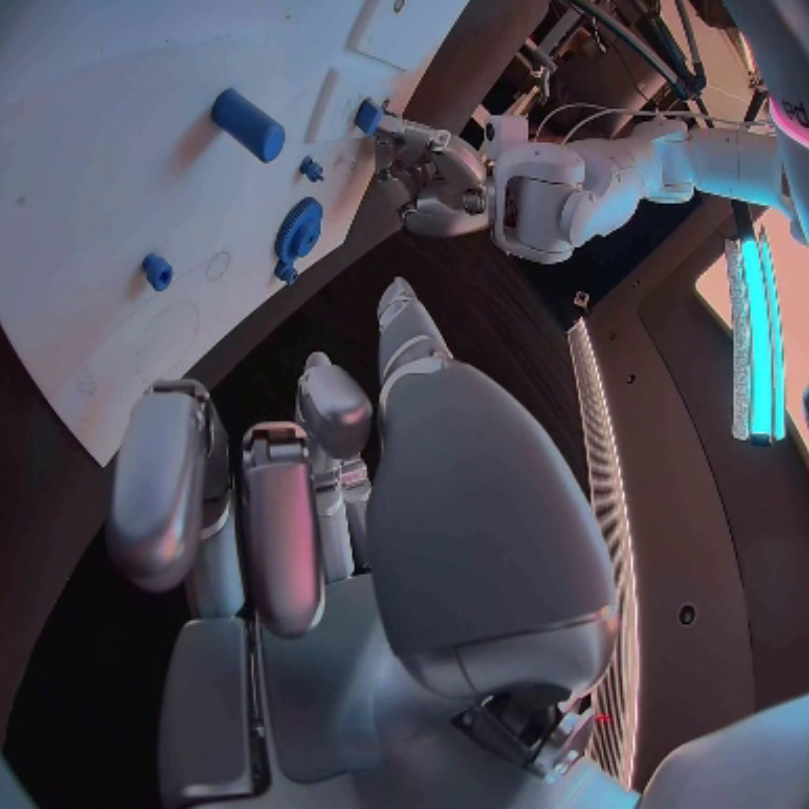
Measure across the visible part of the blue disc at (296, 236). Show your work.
Physical size ≈ 7.4 cm
Edges: (275, 272), (317, 202)
Apparent size = √((317 - 275)² + (272 - 202)²) = 82 px
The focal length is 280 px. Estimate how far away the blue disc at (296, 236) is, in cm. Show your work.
Distance from the camera = focal length · physical size / apparent size = 280 · 7.4 / 82 = 25.3 cm
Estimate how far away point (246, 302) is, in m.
0.26
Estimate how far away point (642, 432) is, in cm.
139.1
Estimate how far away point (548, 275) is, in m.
2.50
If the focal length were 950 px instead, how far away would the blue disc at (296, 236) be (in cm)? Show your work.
Distance from the camera = focal length · physical size / apparent size = 950 · 7.4 / 82 = 85.7 cm
